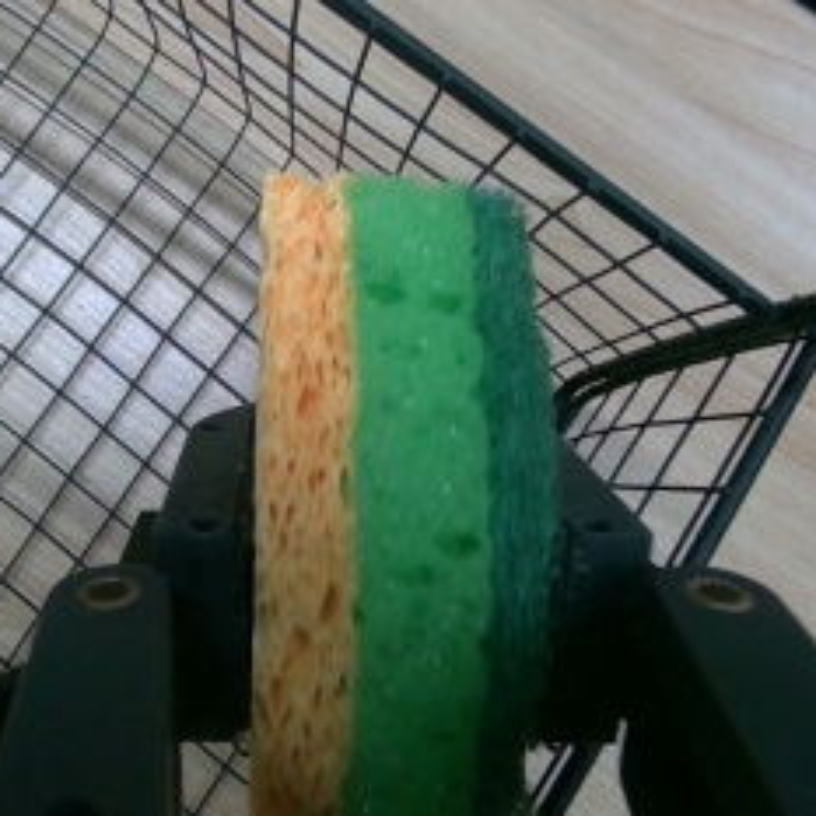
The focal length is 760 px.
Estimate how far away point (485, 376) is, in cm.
6.7
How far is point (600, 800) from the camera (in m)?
0.169
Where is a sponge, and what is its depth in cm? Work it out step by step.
Pixel: (408, 516)
Endpoints: (256, 505), (550, 508)
Size in pixels = sqrt((550 - 256)^2 + (508 - 505)^2) = 294 px
Actual size ≈ 2.6 cm
Depth = focal length * actual size / size in pixels = 760 * 2.6 / 294 = 6.7 cm
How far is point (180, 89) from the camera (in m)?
0.180
